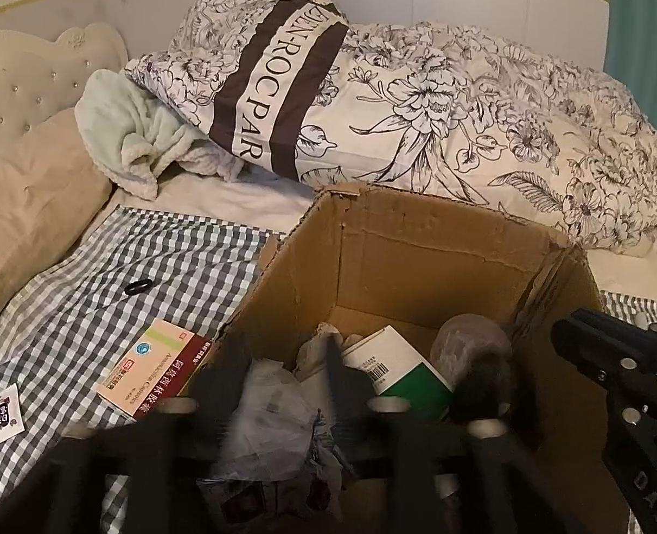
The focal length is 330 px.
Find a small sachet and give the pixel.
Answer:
(0, 415)

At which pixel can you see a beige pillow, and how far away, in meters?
[5, 217], 0.308 meters

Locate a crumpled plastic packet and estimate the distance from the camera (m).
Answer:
(270, 407), 0.148 m

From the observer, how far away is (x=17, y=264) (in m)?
0.288

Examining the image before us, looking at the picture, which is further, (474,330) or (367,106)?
(367,106)

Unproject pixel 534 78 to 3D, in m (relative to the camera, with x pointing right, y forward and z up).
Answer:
(0.437, 0.508, 0.370)

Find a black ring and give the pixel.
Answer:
[136,288]

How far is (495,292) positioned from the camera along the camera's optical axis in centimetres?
28.2

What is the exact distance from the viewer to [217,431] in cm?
7.2

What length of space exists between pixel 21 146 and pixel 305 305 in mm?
632

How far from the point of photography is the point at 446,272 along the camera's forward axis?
28.7 centimetres

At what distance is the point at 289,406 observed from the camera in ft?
0.498

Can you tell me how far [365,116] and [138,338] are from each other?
0.378 meters

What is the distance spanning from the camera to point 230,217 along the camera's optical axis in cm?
48.4

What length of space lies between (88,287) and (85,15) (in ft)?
4.758

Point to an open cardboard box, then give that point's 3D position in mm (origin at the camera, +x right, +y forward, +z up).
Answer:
[401,234], at (62, 277, 27)

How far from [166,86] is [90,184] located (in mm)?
211

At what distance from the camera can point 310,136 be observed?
40.6cm

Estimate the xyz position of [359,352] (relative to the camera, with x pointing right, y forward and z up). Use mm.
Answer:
(22, 228, -59)

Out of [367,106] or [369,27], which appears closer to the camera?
[367,106]

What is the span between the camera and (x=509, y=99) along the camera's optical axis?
1.396ft

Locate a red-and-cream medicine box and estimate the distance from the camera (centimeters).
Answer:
(157,369), 26.4 centimeters

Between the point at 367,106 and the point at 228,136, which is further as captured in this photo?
the point at 228,136
